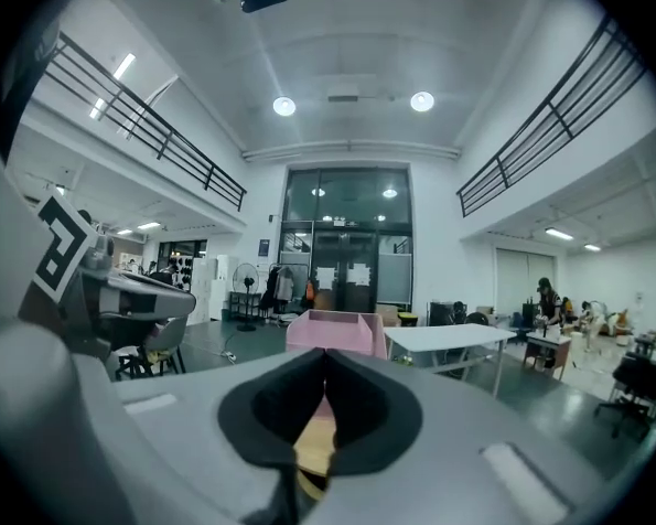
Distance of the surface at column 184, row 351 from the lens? ~5.7 ft
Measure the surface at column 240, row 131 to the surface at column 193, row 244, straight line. ~12.6 ft
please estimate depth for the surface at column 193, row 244 ~15.3 ft
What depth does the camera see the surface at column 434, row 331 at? ~3.8 ft
